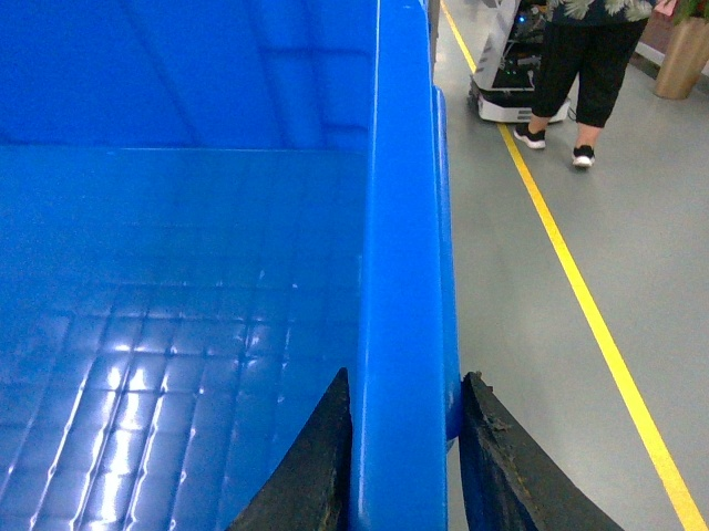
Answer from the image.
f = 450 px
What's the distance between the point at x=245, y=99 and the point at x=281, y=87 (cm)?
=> 2.2 cm
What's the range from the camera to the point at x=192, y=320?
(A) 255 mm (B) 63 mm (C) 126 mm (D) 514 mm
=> A
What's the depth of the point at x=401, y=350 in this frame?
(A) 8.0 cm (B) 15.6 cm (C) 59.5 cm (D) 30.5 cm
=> A
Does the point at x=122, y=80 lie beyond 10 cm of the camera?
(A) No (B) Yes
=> B
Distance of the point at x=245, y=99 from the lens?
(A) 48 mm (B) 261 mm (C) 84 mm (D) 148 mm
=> B
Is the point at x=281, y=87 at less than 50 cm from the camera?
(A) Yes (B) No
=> A
